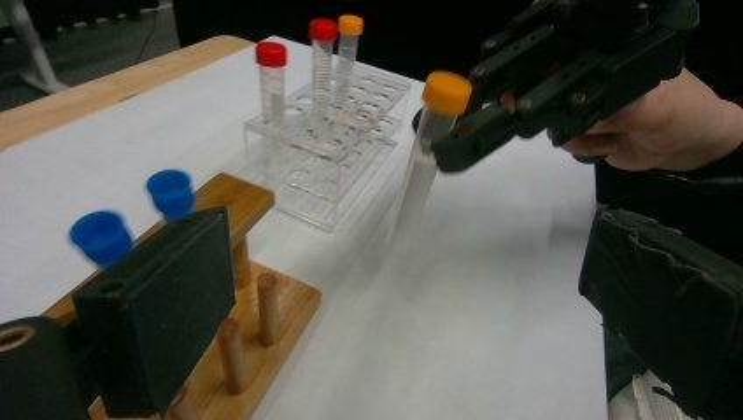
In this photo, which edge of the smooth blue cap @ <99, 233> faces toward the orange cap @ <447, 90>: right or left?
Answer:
Right
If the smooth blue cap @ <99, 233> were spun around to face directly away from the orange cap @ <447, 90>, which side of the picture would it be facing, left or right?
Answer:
Left
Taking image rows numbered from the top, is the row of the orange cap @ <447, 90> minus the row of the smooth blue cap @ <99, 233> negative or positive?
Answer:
Negative
